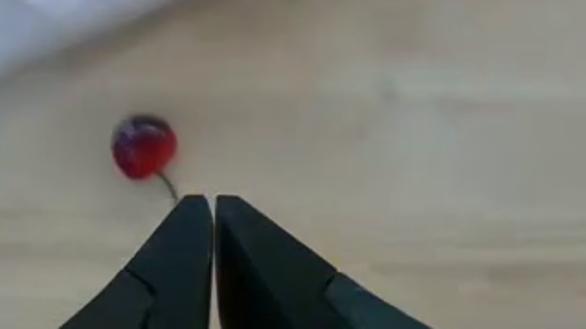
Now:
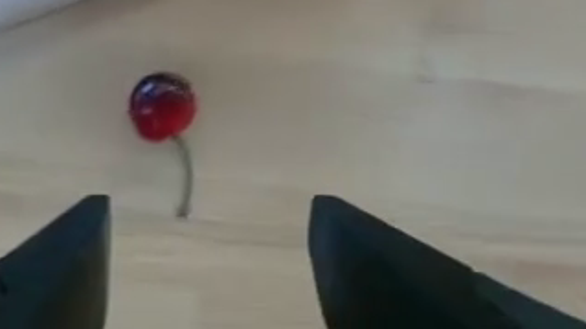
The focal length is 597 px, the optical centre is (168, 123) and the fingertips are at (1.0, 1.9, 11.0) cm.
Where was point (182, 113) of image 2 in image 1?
[163, 150]
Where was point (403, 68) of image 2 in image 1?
[366, 92]
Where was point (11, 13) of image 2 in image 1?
out of view
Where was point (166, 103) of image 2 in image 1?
[145, 142]
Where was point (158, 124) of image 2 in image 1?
[140, 162]
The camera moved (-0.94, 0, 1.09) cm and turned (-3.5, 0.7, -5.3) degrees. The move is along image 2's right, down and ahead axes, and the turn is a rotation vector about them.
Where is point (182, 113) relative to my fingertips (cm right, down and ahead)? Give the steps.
Match in image 1: (163, 150)
Lens distortion: small
Corrected for the turn = (163, 150) rotated by (3.5, -0.7, 5.3) degrees = (155, 113)
Shift in x = 155 − 182 = -27 px
Pixels from centre = 155 − 168 = -13 px
Depth = (focal length × move right − pixels from centre × move ahead) / shift = (597 × (-0.94) − (-13) × 1.09) / (-27) = (-561.18 − (-14.17)) / (-27) = -547.01 / (-27) = 20.3 cm
Right of the camera = (x − centre x) × depth / focal length = (182 − 168) × 20.3 / 597 = 0.5 cm
Down from the camera = (y − centre y) × depth / focal length = (113 − 123) × 20.3 / 597 = -0.3 cm
Offset = (right, down, depth) − fingertips = (0.5, -0.3, 20.3) − (1.0, 1.9, 11.0) = (-0.5, -2.2, 9.3) cm
Between the fingers? no
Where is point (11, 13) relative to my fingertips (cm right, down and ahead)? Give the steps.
Match in image 1: out of view, so can't triangulate
Estimated depth ≈ 19.5 cm
Right of the camera = (x − centre x) × depth / focal length = (11 − 168) × 19.5 / 597 = -5.1 cm
Down from the camera = (y − centre y) × depth / focal length = (13 − 123) × 19.5 / 597 = -3.6 cm
Offset = (right, down, depth) − fingertips = (-5.1, -3.6, 19.5) − (1.0, 1.9, 11.0) = (-6.1, -5.5, 8.5) cm
Between the fingers? no
